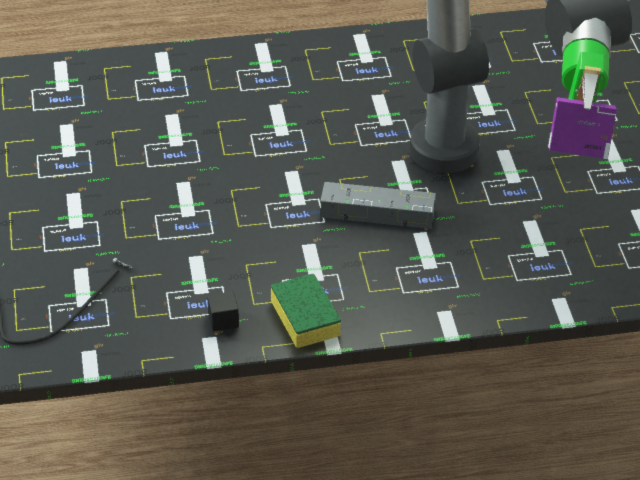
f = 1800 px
What's the depth of the sponge seen at (305, 310) in this frame?
=> 2.67 metres, roughly.
Any idea how far point (330, 372) is from the sponge seen at (305, 310)?
=> Just about 0.82 metres.
i need the depth for the box seen at (377, 205)
=> It's 2.85 metres away.
please estimate depth for point (60, 329)
=> 2.68 metres or so.
Could you check if point (444, 318) is closer to the camera than 4.4 metres?
=> Yes.
the depth at point (426, 203)?
=> It's 2.85 metres away.
distance from camera to point (511, 138)?
=> Depth: 3.03 metres.
